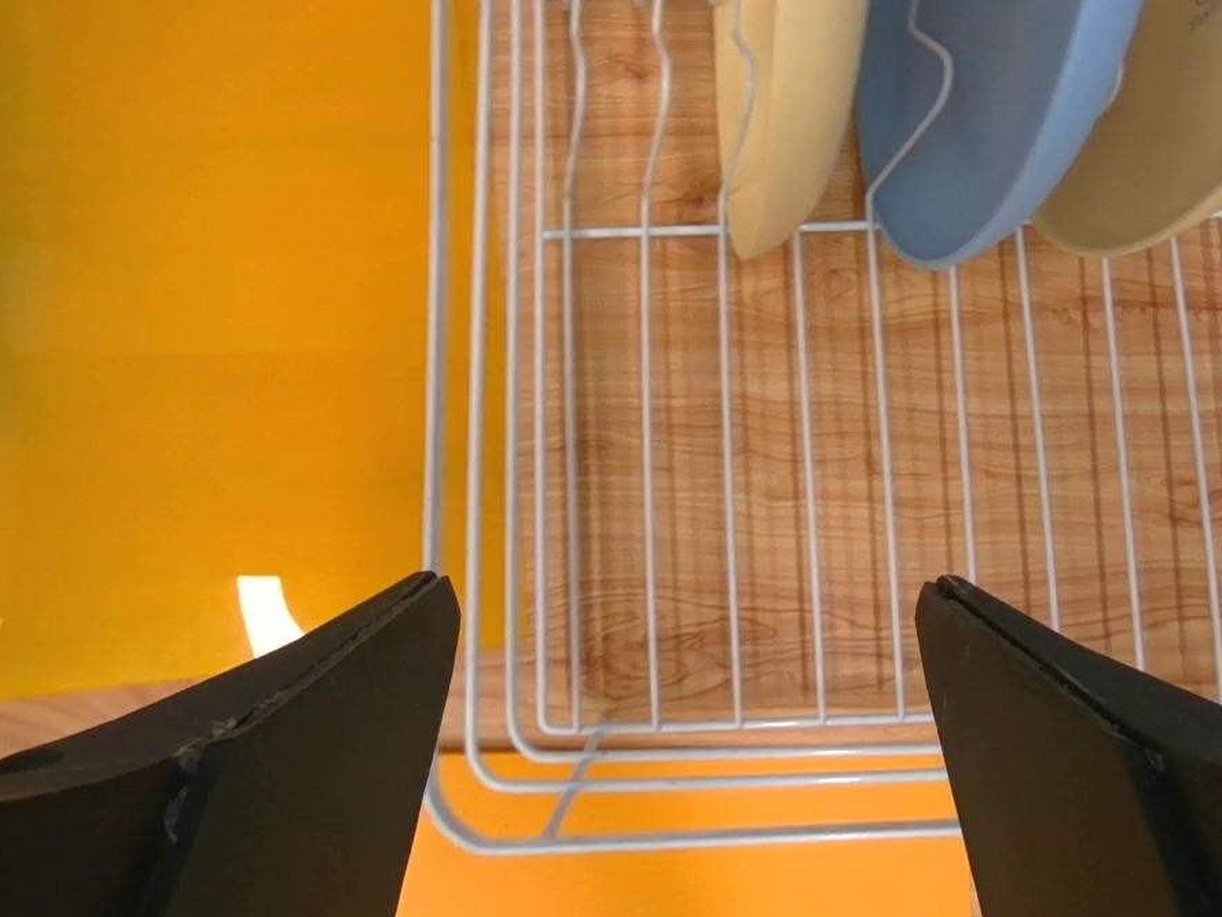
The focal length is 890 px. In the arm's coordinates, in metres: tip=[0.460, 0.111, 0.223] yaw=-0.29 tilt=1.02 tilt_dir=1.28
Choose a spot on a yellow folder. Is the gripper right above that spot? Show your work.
Yellow folder: pixel (160, 252)
Going straight down, the gripper lands at: (689, 607)
Gap right in the image ≈ -0.213 m
Gap up in the image ≈ 0.145 m
Image right, in the arm's axes = (cos(yaw), sin(yaw)) = (cos(-0.29), sin(-0.29)) = (0.958, -0.286)
Image up, in the arm's axes = (-sin(yaw), cos(yaw)) = (0.286, 0.958)
Move = gap right × image right + gap up × image up = -0.213 × (0.958, -0.286) + 0.145 × (0.286, 0.958) = (-0.163, 0.200) m
New position = tip + move = (0.460, 0.111) + (-0.163, 0.200) = (0.297, 0.311) m
Distance to move = √((-0.163)² + 0.200²) = 0.258 m
Lined up (within 0.02 m)? 0.258 ≥ 0.02, so no
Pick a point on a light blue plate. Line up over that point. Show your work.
Light blue plate: pixel (1039, 50)
Going straight down, the gripper lands at: (689, 607)
Gap right in the image ≈ 0.092 m
Gap up in the image ≈ 0.138 m
Image right, in the arm's axes = (cos(yaw), sin(yaw)) = (cos(-0.29), sin(-0.29)) = (0.958, -0.286)
Image up, in the arm's axes = (-sin(yaw), cos(yaw)) = (0.286, 0.958)
Move = gap right × image right + gap up × image up = 0.092 × (0.958, -0.286) + 0.138 × (0.286, 0.958) = (0.128, 0.106) m
New position = tip + move = (0.460, 0.111) + (0.128, 0.106) = (0.588, 0.217) m
Distance to move = √(0.128² + 0.106²) = 0.166 m
Already lined up (within 0.02 m)? 0.166 ≥ 0.02, so no
